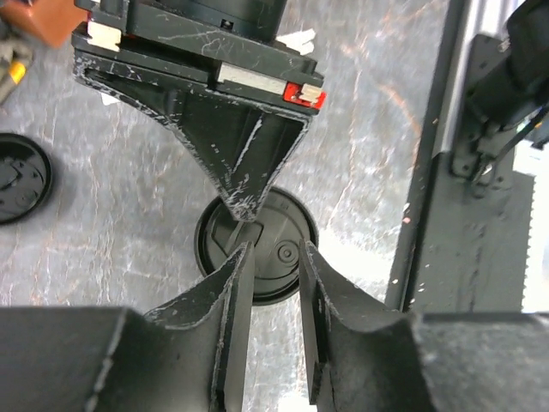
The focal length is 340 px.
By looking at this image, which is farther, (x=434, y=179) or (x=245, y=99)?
(x=434, y=179)

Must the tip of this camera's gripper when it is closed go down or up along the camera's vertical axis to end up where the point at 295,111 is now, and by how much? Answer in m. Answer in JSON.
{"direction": "up", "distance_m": 0.062}

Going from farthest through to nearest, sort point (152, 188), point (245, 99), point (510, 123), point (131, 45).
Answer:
1. point (510, 123)
2. point (152, 188)
3. point (245, 99)
4. point (131, 45)

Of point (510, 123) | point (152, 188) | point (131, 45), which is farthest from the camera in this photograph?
point (510, 123)

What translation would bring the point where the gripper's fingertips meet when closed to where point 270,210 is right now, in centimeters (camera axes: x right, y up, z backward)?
(-0.4, 1.6, -8.1)

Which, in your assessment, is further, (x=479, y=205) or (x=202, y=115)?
(x=479, y=205)

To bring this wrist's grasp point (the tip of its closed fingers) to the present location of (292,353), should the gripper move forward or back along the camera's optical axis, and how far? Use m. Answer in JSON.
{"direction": "forward", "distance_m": 0.162}

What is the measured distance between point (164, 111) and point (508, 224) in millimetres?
374

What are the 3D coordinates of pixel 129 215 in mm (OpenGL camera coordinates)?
(-148, -8, -329)

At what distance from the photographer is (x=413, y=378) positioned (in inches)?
1.32

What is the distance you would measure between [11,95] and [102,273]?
215 millimetres

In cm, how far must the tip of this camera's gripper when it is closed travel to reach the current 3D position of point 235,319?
6.3

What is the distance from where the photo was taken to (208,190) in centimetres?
34.3

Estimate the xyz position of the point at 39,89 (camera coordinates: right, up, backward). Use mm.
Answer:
(-255, 125, -353)

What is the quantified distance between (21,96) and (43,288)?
0.204 metres

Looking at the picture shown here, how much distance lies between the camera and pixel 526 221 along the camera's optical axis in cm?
36.3

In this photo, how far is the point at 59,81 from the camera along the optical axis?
358 mm

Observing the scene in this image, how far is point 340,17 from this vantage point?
41.3 cm

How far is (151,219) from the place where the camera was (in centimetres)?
33.0

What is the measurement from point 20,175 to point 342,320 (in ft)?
1.223

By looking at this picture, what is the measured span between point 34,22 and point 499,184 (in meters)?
0.514

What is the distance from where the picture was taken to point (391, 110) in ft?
1.268

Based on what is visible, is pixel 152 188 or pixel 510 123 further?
pixel 510 123

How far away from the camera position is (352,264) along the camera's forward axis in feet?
1.108

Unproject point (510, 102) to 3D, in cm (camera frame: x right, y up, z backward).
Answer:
(23.5, 10.6, -33.8)

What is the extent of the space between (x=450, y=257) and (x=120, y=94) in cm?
33.8

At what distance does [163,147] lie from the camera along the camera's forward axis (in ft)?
1.148
